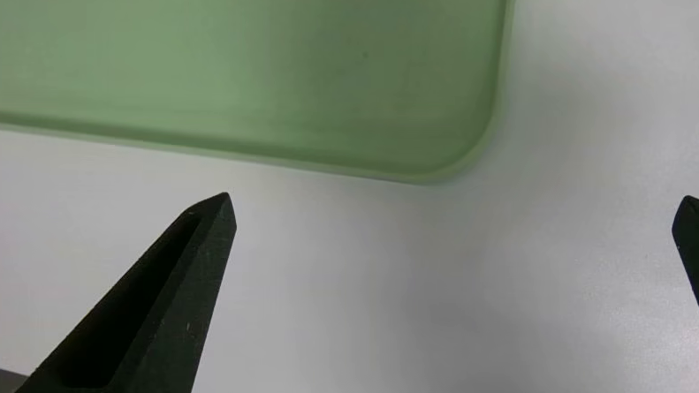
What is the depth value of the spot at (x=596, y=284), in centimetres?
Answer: 22.4 centimetres or so.
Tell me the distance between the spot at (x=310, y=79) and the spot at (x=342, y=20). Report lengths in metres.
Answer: Around 0.028 metres, point to point.
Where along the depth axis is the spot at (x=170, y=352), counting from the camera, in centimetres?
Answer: I'd say 9.4 centimetres.
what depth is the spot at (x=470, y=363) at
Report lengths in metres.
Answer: It's 0.244 metres away.
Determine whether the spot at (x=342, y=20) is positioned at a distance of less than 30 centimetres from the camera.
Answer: Yes
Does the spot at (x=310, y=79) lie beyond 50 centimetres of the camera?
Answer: No
